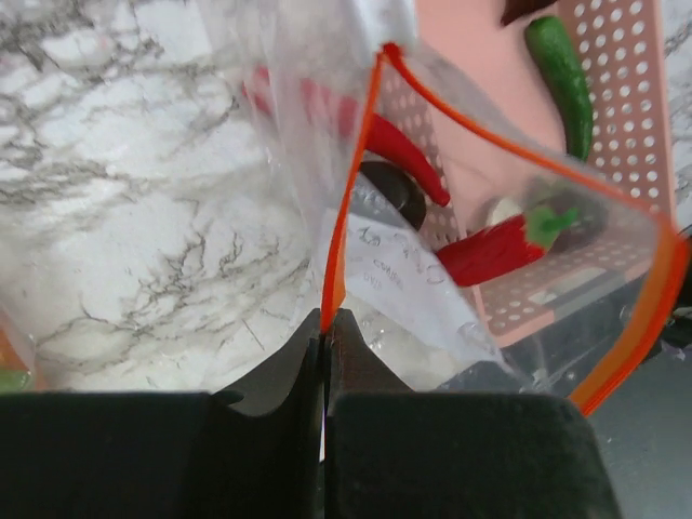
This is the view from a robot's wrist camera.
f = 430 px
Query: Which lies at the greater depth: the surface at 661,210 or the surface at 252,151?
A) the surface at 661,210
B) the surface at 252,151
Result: A) the surface at 661,210
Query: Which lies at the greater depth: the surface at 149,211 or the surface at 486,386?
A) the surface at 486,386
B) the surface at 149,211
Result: A) the surface at 486,386
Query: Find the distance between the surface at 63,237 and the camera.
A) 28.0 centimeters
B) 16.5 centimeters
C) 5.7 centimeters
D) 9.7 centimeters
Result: A) 28.0 centimeters
